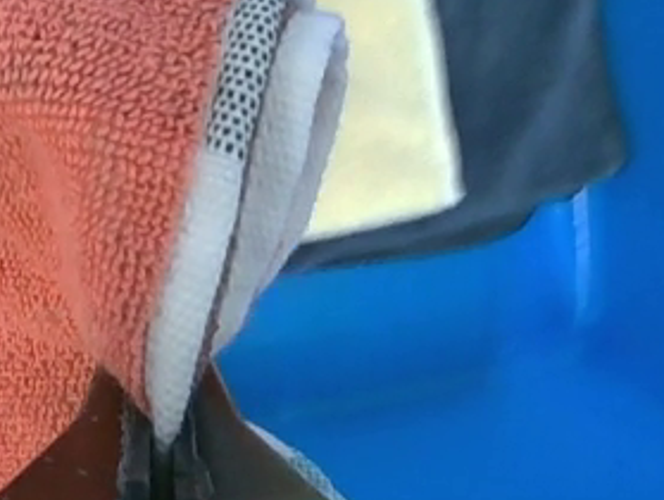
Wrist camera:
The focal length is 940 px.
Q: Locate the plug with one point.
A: No plug in view, so I can't say.
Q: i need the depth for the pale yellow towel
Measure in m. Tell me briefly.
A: Around 0.293 m.
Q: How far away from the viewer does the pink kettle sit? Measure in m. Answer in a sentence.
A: There isn't a pink kettle in this view.
